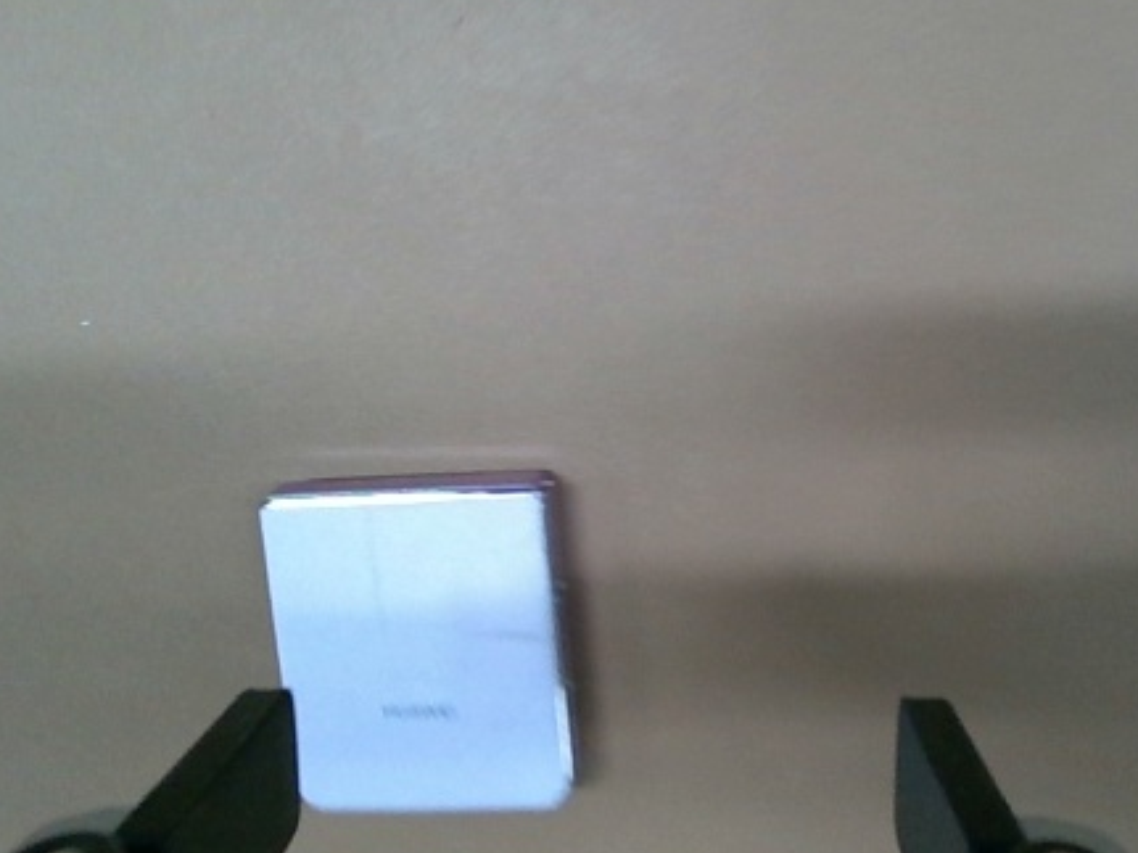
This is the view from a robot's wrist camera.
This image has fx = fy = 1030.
Does the phone measure wider than 5.2in across?
A) Yes
B) No
-> B) No
